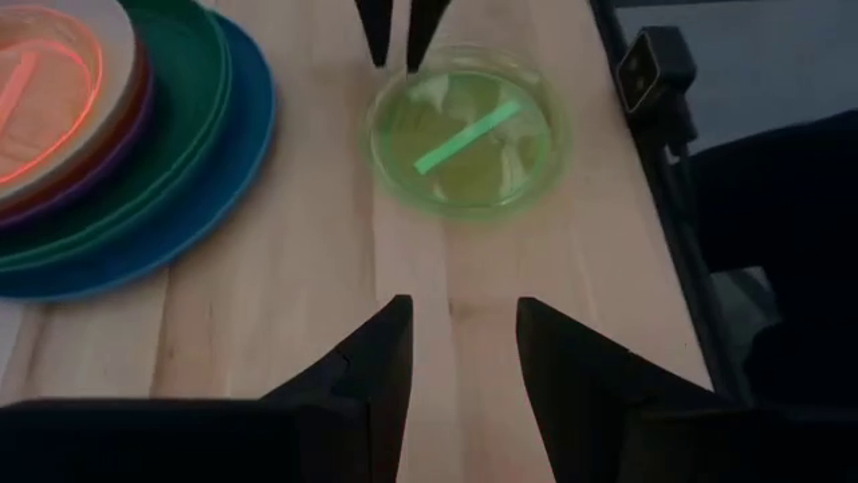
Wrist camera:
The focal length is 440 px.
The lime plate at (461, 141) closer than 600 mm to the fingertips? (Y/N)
Y
